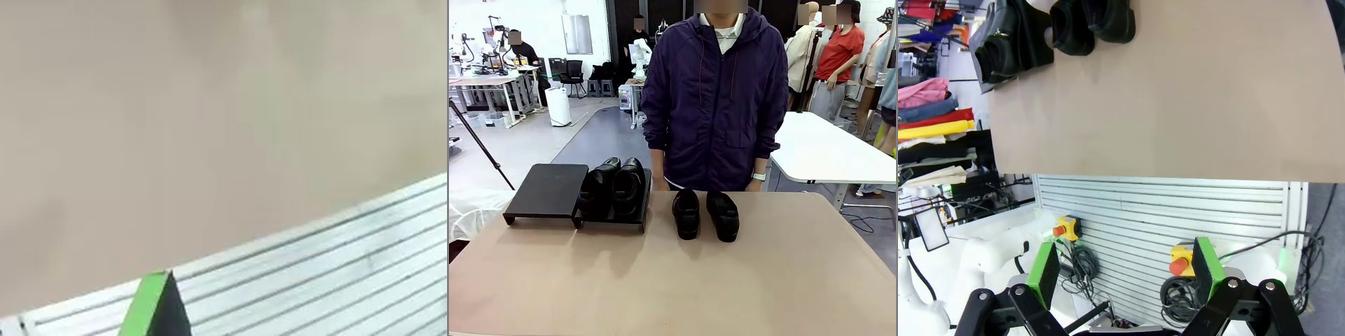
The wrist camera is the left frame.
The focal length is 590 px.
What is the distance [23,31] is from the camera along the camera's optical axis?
20.49 inches

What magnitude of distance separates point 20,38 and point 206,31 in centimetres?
19.0

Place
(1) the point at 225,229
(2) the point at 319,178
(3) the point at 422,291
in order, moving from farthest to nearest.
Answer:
(3) the point at 422,291
(2) the point at 319,178
(1) the point at 225,229

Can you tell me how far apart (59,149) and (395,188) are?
398 mm

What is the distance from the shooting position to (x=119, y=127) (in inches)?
22.09

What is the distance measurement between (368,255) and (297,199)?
26.4cm

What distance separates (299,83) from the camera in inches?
25.35

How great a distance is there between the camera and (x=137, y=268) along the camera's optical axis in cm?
56.8

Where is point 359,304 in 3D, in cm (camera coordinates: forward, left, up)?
(84.2, -19.4, -20.4)

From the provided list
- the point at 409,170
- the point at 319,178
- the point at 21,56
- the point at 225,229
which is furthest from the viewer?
the point at 409,170

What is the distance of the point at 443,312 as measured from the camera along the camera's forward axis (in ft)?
2.99

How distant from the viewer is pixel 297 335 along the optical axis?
80.0 centimetres

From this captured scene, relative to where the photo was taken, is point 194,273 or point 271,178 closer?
point 271,178

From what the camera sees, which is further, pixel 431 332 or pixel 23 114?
pixel 431 332

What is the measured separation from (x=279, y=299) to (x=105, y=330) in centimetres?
23.9

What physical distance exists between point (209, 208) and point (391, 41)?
0.31m

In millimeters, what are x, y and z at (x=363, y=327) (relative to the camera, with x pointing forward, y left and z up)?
(846, -200, -240)

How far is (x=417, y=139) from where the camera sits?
716 millimetres

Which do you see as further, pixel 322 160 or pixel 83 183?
pixel 322 160

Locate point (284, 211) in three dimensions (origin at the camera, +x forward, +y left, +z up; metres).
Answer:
(0.635, -0.065, -0.047)

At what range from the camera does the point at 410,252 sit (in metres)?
0.88

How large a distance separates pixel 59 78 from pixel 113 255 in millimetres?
171

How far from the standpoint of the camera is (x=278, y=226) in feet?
2.07
